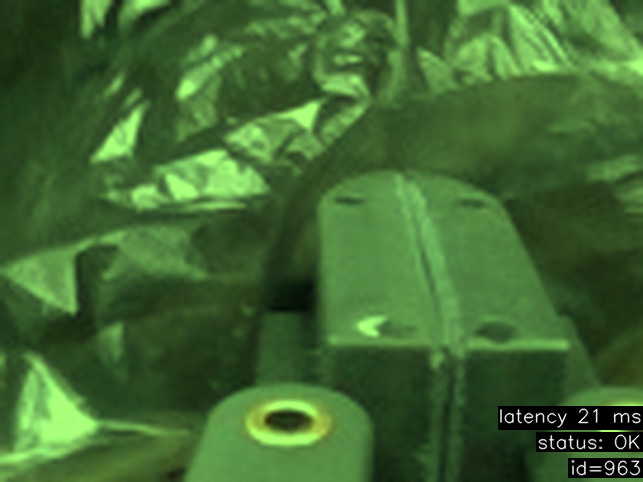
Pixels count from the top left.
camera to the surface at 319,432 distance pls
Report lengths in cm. 7.3 centimetres
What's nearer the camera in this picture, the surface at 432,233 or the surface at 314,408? the surface at 314,408
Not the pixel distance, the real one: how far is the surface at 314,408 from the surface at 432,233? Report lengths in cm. 3.1 centimetres
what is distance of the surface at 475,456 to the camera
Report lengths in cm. 8.3 centimetres
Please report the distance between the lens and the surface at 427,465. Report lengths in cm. 8.3 centimetres
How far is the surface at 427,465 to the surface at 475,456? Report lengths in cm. 0.4 centimetres
